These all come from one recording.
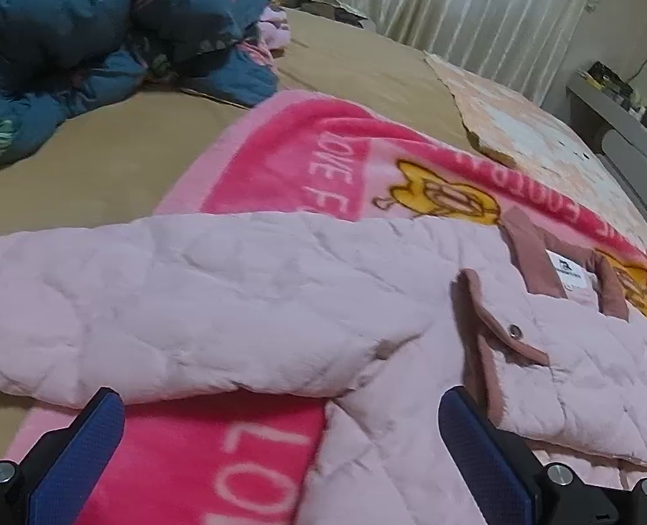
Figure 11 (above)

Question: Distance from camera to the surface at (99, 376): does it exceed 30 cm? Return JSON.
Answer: {"answer": false}

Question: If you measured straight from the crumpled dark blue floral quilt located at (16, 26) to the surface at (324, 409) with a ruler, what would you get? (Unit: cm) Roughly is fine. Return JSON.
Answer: {"answer_cm": 55}

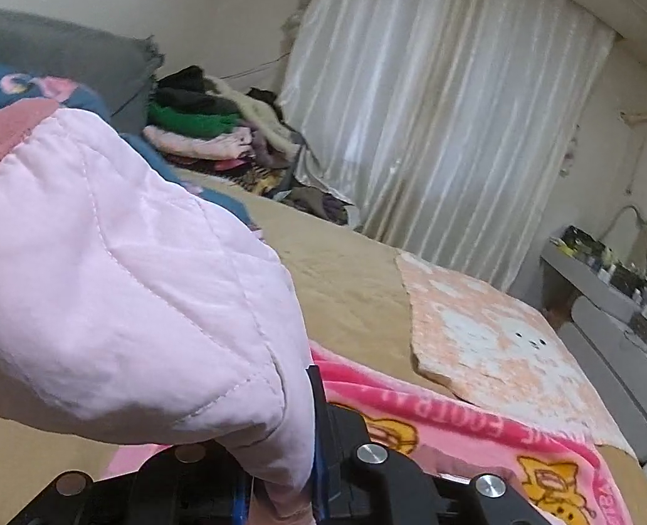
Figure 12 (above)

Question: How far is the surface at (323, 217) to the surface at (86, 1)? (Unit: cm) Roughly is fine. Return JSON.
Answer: {"answer_cm": 178}

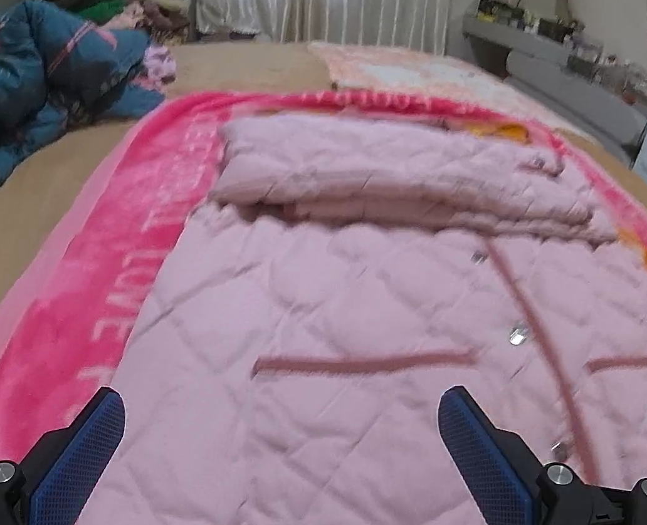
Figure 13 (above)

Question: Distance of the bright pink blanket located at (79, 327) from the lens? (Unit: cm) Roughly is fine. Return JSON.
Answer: {"answer_cm": 27}

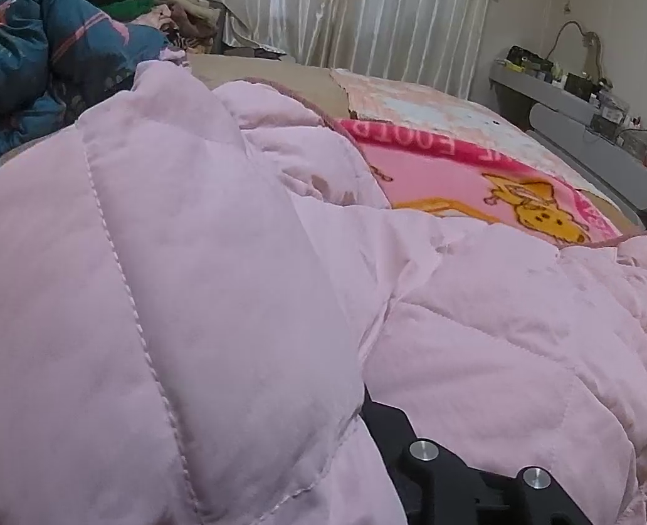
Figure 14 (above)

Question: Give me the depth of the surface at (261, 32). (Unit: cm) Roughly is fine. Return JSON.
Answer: {"answer_cm": 235}

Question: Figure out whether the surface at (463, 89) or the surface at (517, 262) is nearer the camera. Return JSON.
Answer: {"answer": "surface at (517, 262)"}

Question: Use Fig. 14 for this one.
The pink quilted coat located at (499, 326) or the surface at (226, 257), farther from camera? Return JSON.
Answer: {"answer": "pink quilted coat located at (499, 326)"}

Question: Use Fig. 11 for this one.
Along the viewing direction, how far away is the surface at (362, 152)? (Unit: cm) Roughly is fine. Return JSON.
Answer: {"answer_cm": 51}

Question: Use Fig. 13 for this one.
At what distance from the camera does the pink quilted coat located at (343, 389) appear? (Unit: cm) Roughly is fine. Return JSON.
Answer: {"answer_cm": 21}

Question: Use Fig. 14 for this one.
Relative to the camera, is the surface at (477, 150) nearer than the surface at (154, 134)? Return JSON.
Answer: {"answer": false}

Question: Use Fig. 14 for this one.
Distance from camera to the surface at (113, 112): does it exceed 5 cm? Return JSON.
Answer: {"answer": true}

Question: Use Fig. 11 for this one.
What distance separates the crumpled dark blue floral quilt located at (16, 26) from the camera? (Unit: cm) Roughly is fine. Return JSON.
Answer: {"answer_cm": 29}

